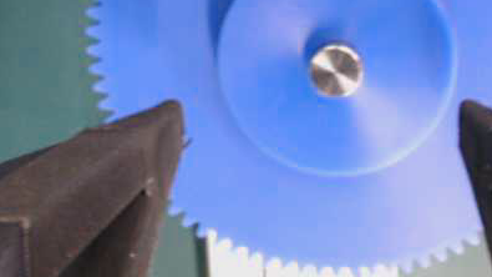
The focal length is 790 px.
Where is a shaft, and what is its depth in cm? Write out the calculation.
Location: (335, 69)
Opposite edges: (310, 69), (363, 69)
Span in the image = 363 − 310 = 53 px
Real span ≈ 1.2 cm
Distance from the camera = focal length × real span / span in the image = 790 × 1.2 / 53 = 17.9 cm
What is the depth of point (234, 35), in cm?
18.0
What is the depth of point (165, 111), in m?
0.15
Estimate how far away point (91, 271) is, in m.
0.13
